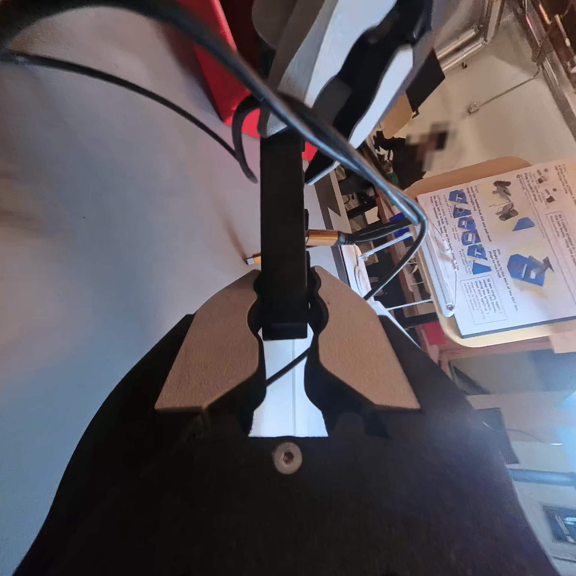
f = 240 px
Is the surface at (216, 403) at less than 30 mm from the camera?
Nope.
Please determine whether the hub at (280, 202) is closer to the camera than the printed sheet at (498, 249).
Yep.
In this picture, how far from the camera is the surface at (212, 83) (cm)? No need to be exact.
26 cm.
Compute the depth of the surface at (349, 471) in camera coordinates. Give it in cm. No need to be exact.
5 cm.
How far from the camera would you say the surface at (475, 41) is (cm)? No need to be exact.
371 cm.
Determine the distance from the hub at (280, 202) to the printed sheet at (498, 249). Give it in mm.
514 mm.
